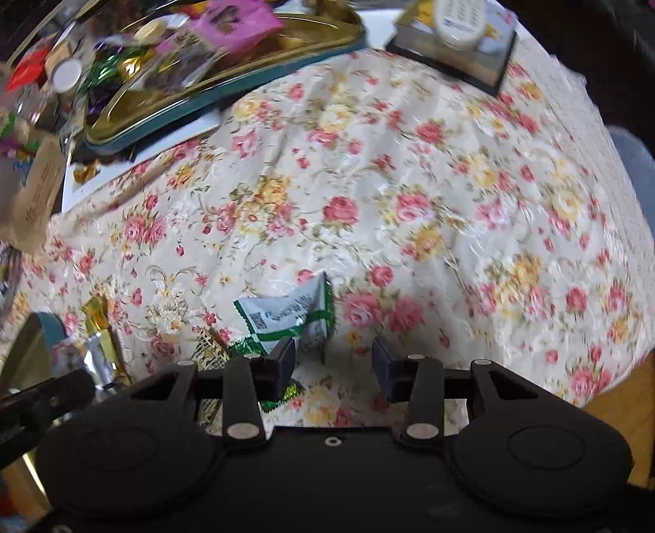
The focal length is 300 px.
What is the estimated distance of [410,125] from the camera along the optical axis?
23.0cm

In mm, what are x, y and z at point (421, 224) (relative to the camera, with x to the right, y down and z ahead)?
(62, -32, 213)

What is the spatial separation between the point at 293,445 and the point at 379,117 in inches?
9.34

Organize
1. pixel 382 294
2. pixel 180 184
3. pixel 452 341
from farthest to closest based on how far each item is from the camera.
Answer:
pixel 180 184 → pixel 382 294 → pixel 452 341

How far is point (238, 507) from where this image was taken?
0.119 ft

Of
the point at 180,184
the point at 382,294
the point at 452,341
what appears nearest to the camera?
the point at 452,341

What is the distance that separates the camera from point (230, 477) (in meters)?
0.043

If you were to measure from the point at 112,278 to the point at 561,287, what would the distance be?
0.398 m

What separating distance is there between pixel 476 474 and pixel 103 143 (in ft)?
1.048

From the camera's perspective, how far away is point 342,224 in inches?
8.67

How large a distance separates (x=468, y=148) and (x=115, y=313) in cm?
34.7

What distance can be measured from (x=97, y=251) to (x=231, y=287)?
0.547ft

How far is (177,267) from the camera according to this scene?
0.753ft

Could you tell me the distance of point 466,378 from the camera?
0.085 meters

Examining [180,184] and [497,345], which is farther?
[180,184]

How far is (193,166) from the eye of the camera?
24.2 centimetres

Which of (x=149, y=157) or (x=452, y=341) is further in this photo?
(x=149, y=157)

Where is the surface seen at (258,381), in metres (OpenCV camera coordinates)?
(-0.025, 0.037, 0.093)

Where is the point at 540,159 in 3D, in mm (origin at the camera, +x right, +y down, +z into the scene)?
(184, -99, 216)

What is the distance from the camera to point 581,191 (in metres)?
0.199

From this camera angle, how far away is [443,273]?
200 mm

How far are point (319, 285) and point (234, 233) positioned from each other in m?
0.083
